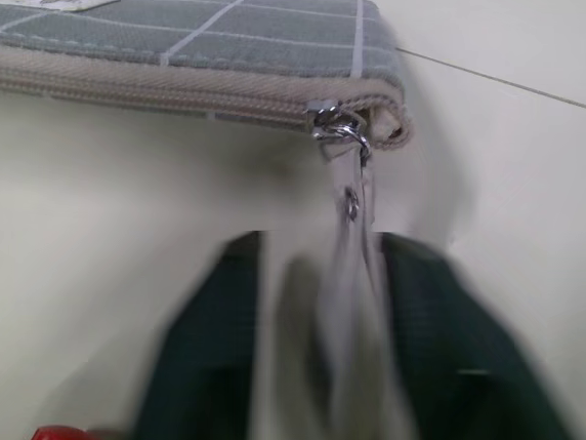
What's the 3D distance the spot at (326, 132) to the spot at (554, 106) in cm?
approx. 11.5 centimetres
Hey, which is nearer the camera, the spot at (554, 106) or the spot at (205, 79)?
the spot at (205, 79)
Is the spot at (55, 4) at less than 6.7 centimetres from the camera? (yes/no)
no
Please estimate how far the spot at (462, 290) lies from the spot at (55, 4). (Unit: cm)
approx. 13.2 centimetres
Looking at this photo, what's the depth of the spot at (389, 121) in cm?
approx. 9.4 centimetres
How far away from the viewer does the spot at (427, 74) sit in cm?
approx. 17.1 centimetres
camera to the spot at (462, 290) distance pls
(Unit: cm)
approx. 7.2 centimetres
